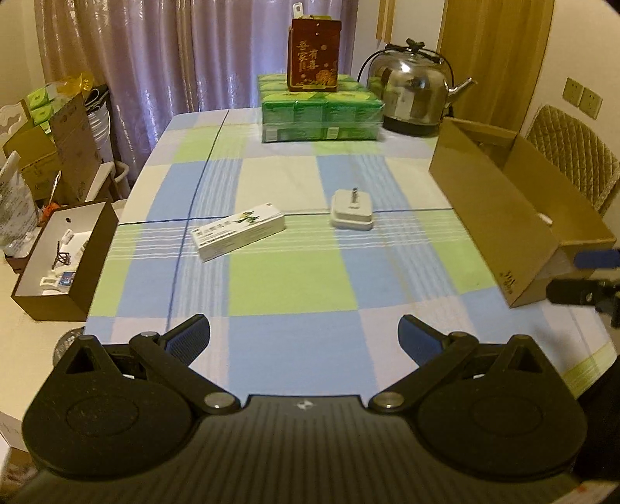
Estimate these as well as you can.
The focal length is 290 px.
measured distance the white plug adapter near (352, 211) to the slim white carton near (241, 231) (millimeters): 158
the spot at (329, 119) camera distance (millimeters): 567
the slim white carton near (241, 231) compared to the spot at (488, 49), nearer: slim white carton near (241, 231)
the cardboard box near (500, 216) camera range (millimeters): 346
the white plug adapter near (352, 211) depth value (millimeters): 411
